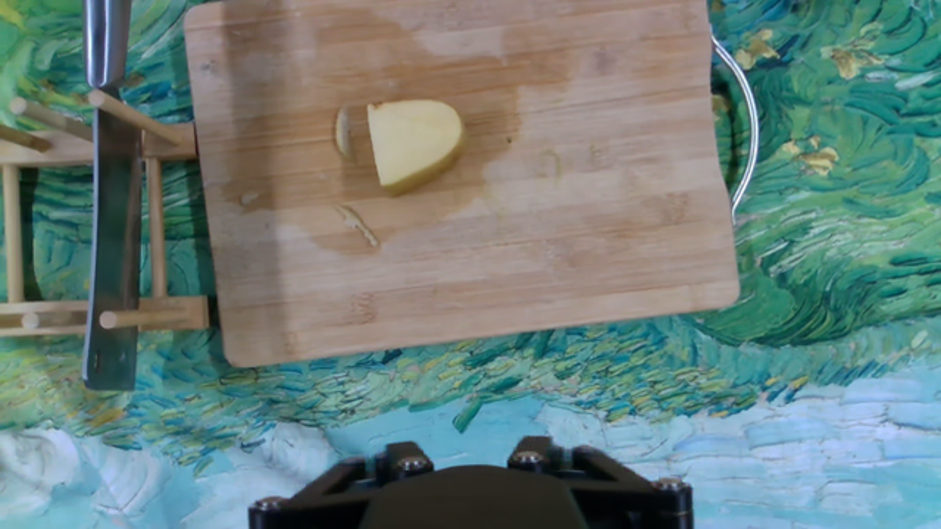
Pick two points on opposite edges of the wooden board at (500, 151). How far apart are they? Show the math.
True size: about 32.6 cm
Endpoints: (205, 187), (711, 127)
Apparent size = sqrt((711 - 205)^2 + (187 - 127)^2) = 510 px
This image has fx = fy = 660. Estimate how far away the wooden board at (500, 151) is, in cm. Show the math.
Depth = focal length * true size / apparent size = 660 * 32.6 / 510 = 42.2 cm
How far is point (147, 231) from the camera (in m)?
0.437
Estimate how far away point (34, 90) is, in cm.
44.1
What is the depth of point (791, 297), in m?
0.441
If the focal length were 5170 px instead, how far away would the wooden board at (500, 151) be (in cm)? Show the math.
Depth = focal length * true size / apparent size = 5170 * 32.6 / 510 = 330.5 cm
